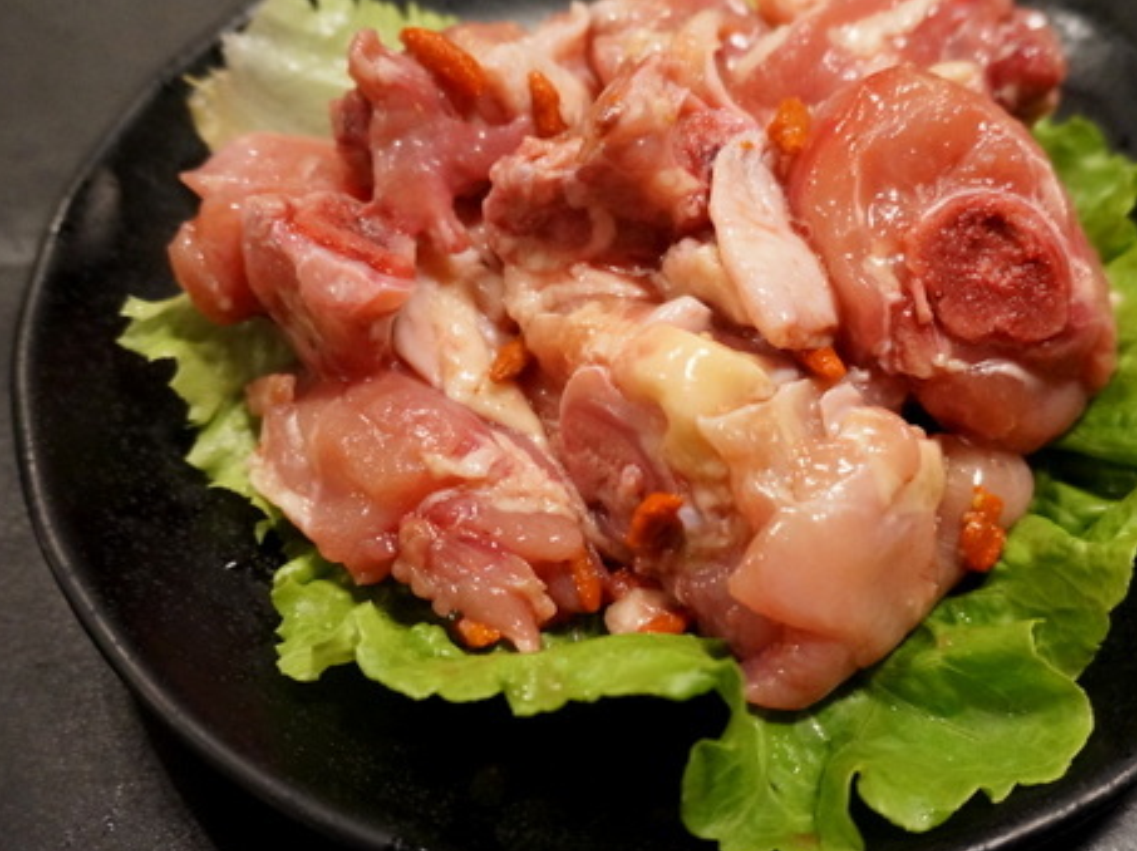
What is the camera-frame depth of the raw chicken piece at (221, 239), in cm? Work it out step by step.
Opposite edges: (333, 141), (195, 306)
Physical size across the view ≈ 4.0 cm
Size in pixels = √((333 − 195)² + (306 − 141)²) = 215 px
Focal length ≈ 1250 px
Distance from the camera = focal length × physical size / size in pixels = 1250 × 4.0 / 215 = 23.3 cm
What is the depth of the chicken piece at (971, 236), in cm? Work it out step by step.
Opposite edges: (860, 79), (1044, 446)
Physical size across the view ≈ 7.1 cm
Size in pixels = √((1044 − 860)² + (446 − 79)²) = 411 px
Distance from the camera = focal length × physical size / size in pixels = 1250 × 7.1 / 411 = 21.6 cm
